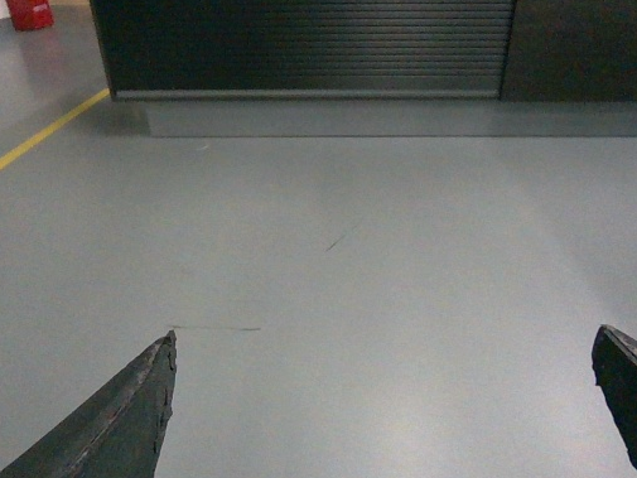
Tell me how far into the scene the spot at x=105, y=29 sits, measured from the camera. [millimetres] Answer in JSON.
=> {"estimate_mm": 1618}
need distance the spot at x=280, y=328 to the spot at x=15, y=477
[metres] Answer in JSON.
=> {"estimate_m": 0.951}
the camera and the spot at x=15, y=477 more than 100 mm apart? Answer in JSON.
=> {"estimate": false}
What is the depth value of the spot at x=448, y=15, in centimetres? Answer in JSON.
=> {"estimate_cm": 154.8}
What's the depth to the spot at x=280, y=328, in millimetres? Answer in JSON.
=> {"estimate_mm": 1010}
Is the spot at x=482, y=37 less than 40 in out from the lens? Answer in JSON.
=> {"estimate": false}
